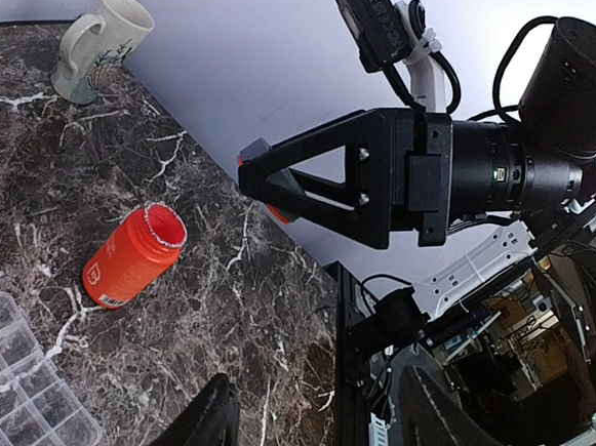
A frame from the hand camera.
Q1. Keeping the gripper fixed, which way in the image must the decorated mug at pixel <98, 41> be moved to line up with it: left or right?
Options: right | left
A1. right

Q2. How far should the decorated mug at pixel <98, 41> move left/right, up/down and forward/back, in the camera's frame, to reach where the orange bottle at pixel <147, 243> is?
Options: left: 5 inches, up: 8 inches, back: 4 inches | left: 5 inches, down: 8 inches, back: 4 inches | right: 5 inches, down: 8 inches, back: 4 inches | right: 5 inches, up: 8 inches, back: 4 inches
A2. right: 5 inches, down: 8 inches, back: 4 inches

